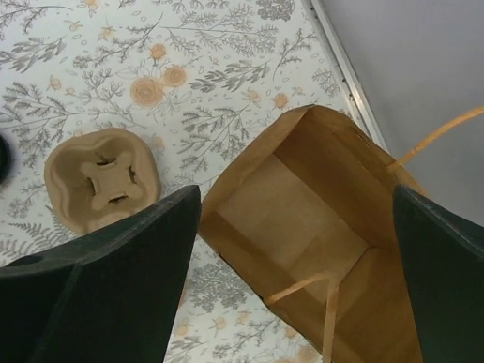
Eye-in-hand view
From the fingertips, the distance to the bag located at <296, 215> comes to 34.9 centimetres.
